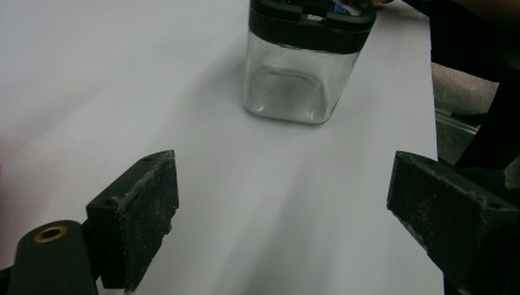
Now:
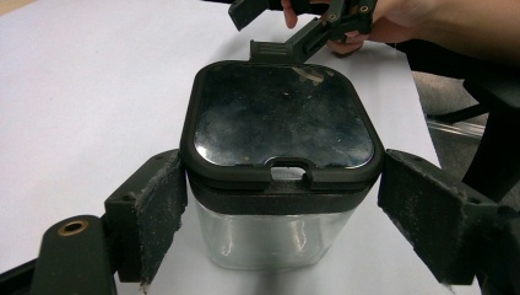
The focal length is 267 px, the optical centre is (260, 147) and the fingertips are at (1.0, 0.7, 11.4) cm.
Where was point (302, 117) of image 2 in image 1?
out of view
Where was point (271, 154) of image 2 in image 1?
[304, 3]
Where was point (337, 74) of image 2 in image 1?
out of view
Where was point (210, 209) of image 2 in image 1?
[256, 35]
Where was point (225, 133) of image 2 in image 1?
out of view
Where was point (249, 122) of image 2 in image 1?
out of view
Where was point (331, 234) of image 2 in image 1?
[339, 82]
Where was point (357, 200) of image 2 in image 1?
[357, 44]
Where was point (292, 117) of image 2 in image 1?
out of view
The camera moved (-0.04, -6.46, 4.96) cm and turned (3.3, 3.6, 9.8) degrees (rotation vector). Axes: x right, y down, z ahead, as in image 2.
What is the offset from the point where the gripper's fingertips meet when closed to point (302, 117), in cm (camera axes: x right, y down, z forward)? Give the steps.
Match in image 1: out of view, so can't triangulate
Estimated depth: about 9.1 cm
Right of the camera = (x - centre x) * depth / focal length = (302 - 260) * 9.1 / 267 = 1.4 cm
Down from the camera = (y - centre y) * depth / focal length = (117 - 147) * 9.1 / 267 = -1.0 cm
Offset = (right, down, depth) - fingertips = (1.4, -1.0, 9.1) - (1.0, 0.7, 11.4) = (0.4, -1.7, -2.3) cm
Between the fingers? no
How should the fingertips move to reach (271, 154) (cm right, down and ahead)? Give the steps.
Match in image 1: (304, 3)
Lens distortion: small
Without the rotation = (304, 3) rotated by (-3.3, -3.6, -9.8) degrees = (263, 19)
Parallax in y = 19 - 154 = -135 px
Pixels from centre = 19 - 147 = -128 px
Depth = (focal length * move down - pixels from centre * move ahead) / parallax = (267 * (-6.46) - (-128) * 4.96) / (-135) = (-1724.82 - (-634.88)) / (-135) = -1089.94 / (-135) = 8.1 cm
Right of the camera = (x - centre x) * depth / focal length = (271 - 260) * 8.1 / 267 = 0.3 cm
Down from the camera = (y - centre y) * depth / focal length = (154 - 147) * 8.1 / 267 = 0.2 cm
Offset = (right, down, depth) - fingertips = (0.3, 0.2, 8.1) - (1.0, 0.7, 11.4) = (-0.7, -0.5, -3.3) cm
Between the fingers? maybe
